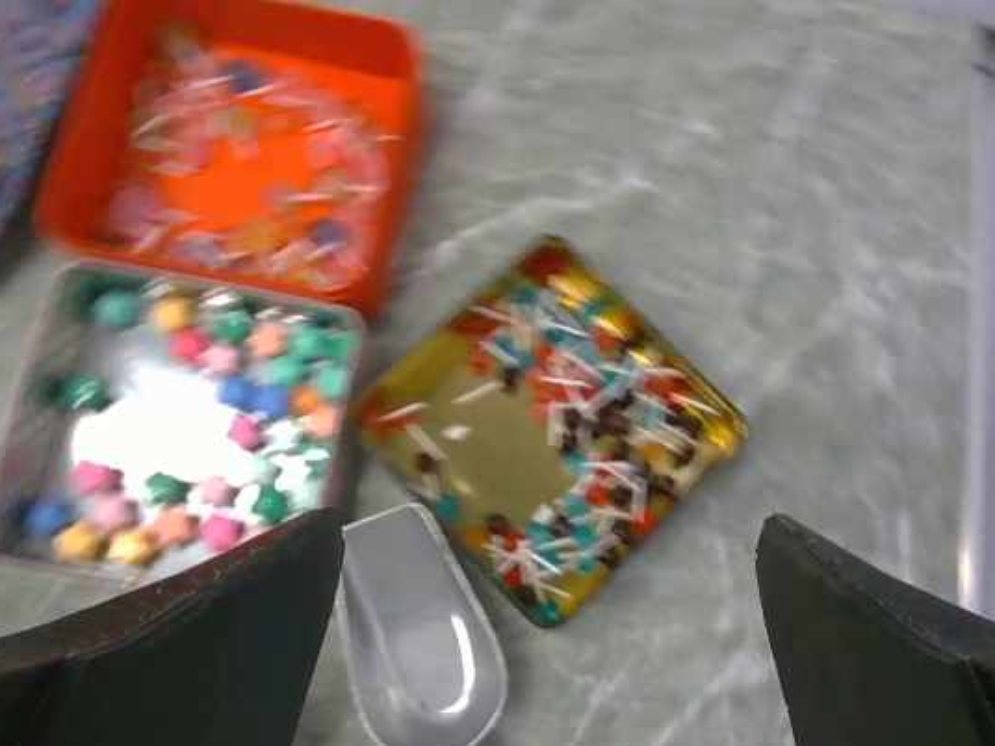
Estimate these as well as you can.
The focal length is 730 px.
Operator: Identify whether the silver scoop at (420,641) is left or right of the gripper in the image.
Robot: left
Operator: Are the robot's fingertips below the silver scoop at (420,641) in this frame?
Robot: no
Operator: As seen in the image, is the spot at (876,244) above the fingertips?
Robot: yes
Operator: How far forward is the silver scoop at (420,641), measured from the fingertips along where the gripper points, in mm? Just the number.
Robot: 106
